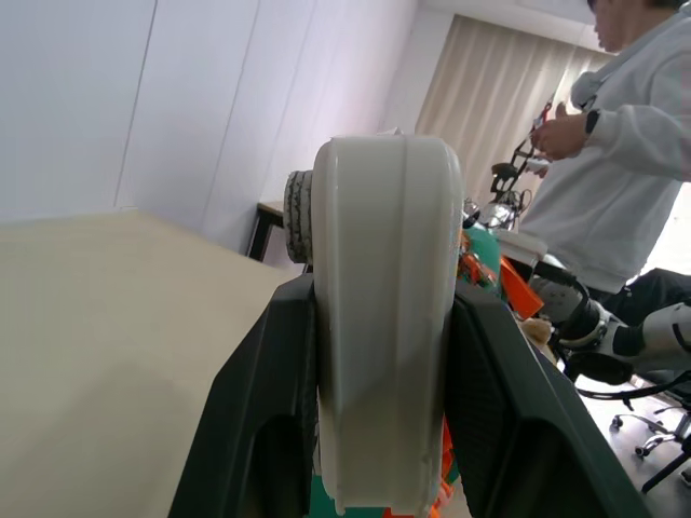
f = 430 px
> The box @ x=383, y=356 or the surface at x=632, y=38, farther from camera?
surface at x=632, y=38
> I want to know how far the surface at x=596, y=309 is from the camera. [centimeters] Digits only.
42.1
> between the surface at x=172, y=236 and the surface at x=422, y=232 which is further from camera
surface at x=172, y=236
> Give me the range from the camera to the surface at x=583, y=349. [centimeters] Digits only.
44.1
> Checking: how far is the surface at x=437, y=270 from the box @ x=383, y=356 in centimeters? Digits only.
1.9
> Quick one: depth of the surface at x=437, y=270 in centimeters? Digits only.
7.5
> Report the depth value at the surface at x=348, y=235. [centimeters] Digits only.
7.6
